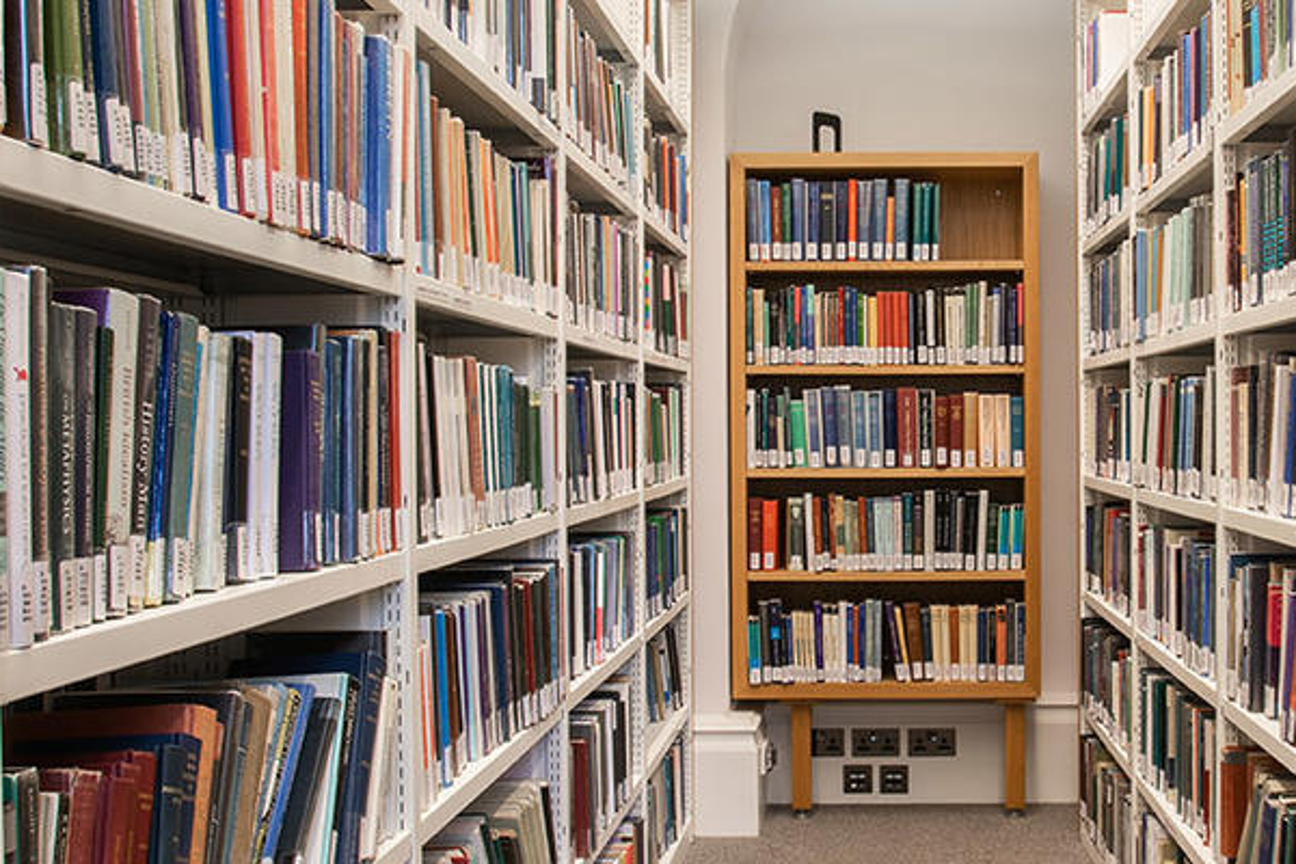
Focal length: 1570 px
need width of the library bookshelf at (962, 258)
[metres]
approx. 0.85 m
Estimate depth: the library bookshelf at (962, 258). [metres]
approx. 4.45 m
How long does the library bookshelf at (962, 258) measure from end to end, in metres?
approx. 1.80 m
